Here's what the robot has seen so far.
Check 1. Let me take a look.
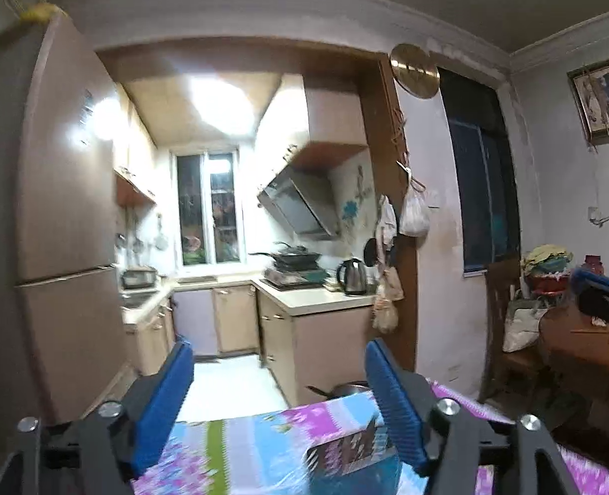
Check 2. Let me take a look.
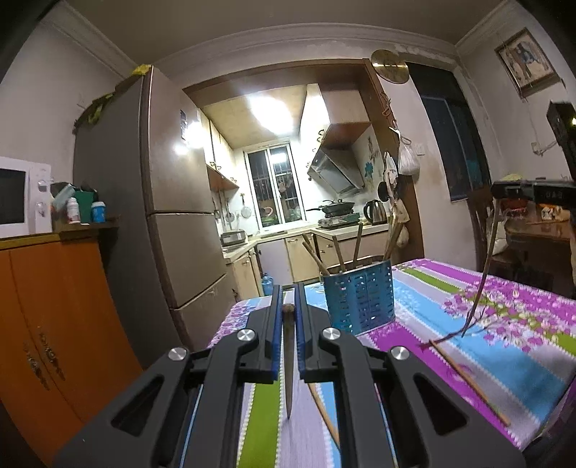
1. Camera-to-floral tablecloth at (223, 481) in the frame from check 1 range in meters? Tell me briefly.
Close to 0.42 metres.
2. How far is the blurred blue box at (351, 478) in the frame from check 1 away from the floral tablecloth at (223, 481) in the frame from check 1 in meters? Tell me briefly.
Somewhere around 0.27 metres.
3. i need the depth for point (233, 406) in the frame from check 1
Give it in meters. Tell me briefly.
About 1.92 metres from the camera.
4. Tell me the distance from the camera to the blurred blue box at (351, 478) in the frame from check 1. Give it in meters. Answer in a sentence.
The camera is 0.30 metres from the blurred blue box at (351, 478) in the frame from check 1.
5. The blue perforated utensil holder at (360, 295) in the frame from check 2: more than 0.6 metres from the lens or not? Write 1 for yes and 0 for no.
0
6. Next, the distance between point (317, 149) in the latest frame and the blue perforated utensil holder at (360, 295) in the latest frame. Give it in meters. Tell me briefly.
Around 2.14 metres, point to point.
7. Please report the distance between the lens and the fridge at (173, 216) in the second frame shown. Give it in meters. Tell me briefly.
0.78 metres.
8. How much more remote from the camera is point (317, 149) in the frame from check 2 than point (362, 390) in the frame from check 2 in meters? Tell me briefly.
Estimated 2.20 metres.
